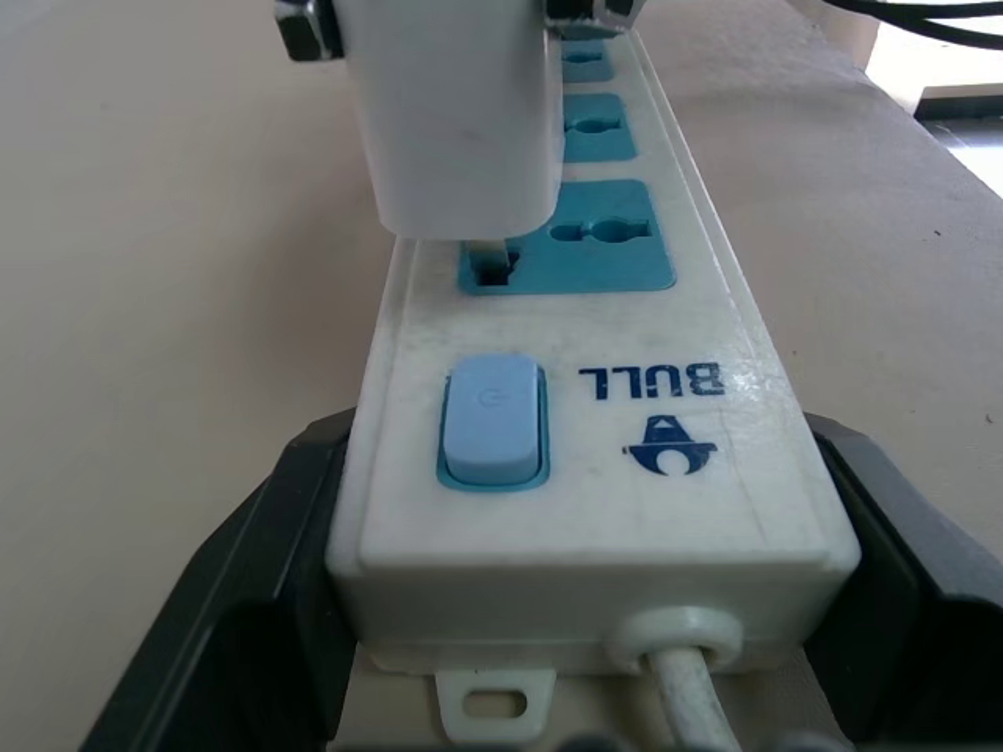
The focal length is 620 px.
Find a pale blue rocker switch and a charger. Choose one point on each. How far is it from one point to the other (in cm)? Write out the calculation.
Pale blue rocker switch: at (491, 420), depth ≈ 7.1 cm
Charger: at (459, 110), depth ≈ 6.8 cm
Offset in the image plane ≈ 3.5 cm
Depth offset = 7.1 - 6.8 = 0.3 cm
Straight-line distance = sqrt(offset in the image plane^2 + depth offset^2) = sqrt(3.5^2 + 0.3^2) = 3.5 cm
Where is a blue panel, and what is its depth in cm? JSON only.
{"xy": [568, 238], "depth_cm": 10.3}
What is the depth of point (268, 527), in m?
0.066
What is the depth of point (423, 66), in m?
0.064
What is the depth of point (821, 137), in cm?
18.2
